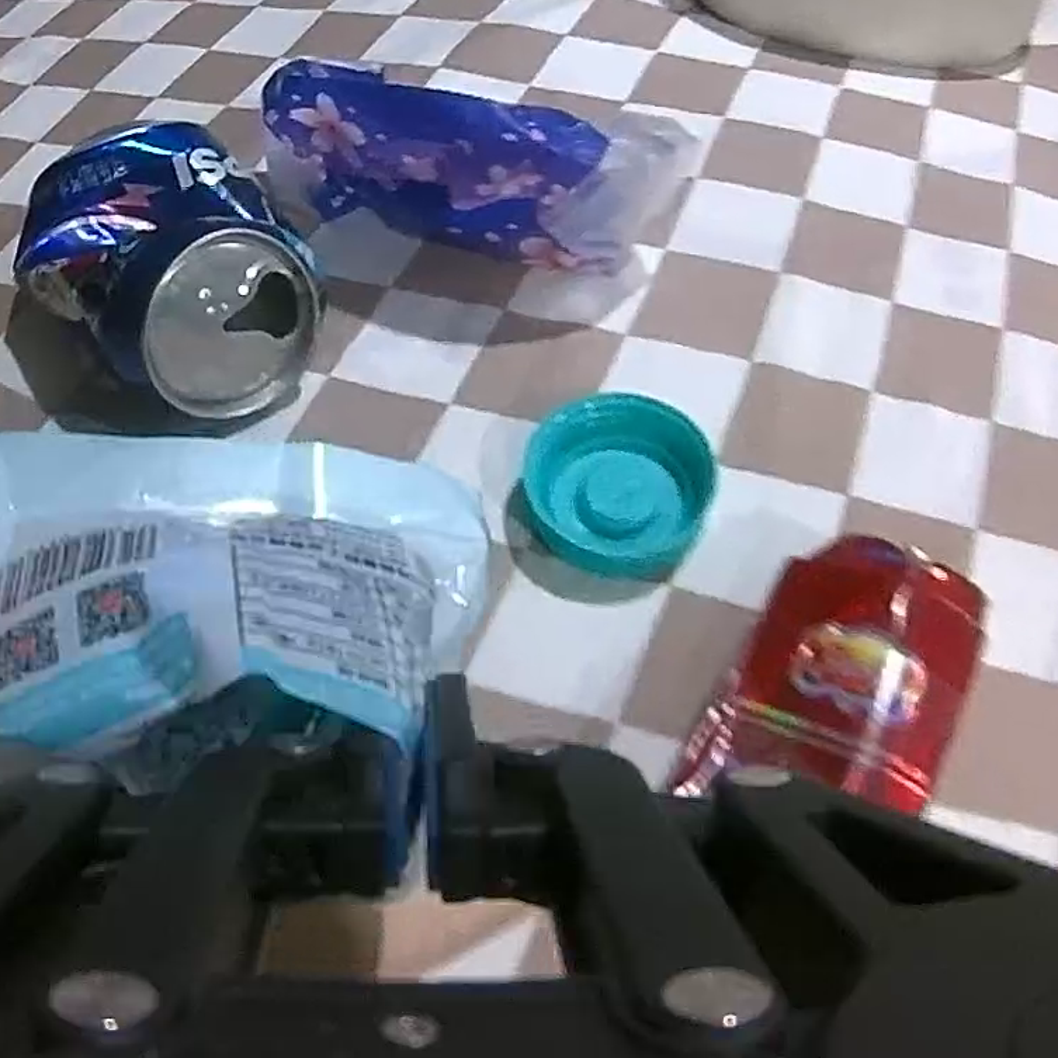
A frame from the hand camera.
- Turn the photo upside down with a half-turn. Is the purple flowered packet seen at x=454, y=163 then to the right or left of the light blue wrapper?
- left
- If a horizontal line swept down the image from its top edge, which would it touch first, the crushed blue can seen at x=173, y=283 or the light blue wrapper?
- the crushed blue can
- Would a person facing the camera need to reach to their left to get the light blue wrapper?
- no
- If the teal lid tows the crushed blue can seen at x=173, y=283 behind it, which way is the pair heading in the image, right or left?
- right
- Suppose a hand passes sideways just in front of the lens, blocking the crushed blue can seen at x=173, y=283 earlier than the red can seen at x=861, y=662. From which side, left or right, did it enter?
- left
- Suppose the red can seen at x=861, y=662 gets bumped rightward in the photo. Does that move it toward the centre?
- no
